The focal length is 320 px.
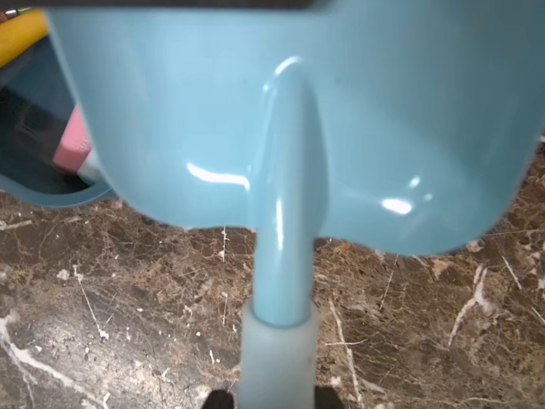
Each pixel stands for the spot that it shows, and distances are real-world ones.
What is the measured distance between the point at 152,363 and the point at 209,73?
258 mm

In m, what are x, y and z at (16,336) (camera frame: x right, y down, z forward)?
(-0.209, 0.100, 0.257)

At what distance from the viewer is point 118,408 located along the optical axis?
0.25 metres

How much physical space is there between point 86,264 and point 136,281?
1.72 inches

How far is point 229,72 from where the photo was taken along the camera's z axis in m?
0.06

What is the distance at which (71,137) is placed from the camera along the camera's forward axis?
24.7 centimetres

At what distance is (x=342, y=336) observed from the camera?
26.6 centimetres

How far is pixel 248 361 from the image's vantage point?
7.4cm

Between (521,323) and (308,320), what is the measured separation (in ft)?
0.97

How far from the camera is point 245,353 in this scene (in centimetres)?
7.5

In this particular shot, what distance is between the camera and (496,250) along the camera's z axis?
27.9 cm

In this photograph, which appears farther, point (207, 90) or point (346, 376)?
point (346, 376)

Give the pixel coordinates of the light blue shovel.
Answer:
[311,84]

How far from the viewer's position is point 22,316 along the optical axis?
25.9cm

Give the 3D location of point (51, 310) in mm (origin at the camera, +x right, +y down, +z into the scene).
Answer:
(-181, 82, 260)

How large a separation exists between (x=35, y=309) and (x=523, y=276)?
0.41 m

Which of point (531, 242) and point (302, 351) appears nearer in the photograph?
point (302, 351)

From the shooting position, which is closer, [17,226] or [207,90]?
[207,90]
